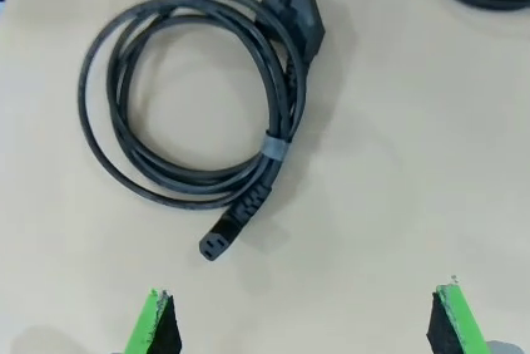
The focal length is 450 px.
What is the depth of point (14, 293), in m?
0.363
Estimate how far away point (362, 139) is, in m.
0.294
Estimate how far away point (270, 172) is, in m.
0.287
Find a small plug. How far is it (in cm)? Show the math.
Pixel: (293, 6)
Edges: (286, 28), (316, 5)
Apparent size = √((316 − 286)² + (28 − 5)²) = 38 px
Actual size ≈ 2.3 cm
Distance = focal length × actual size ÷ apparent size = 450 × 2.3 ÷ 38 = 27.2 cm
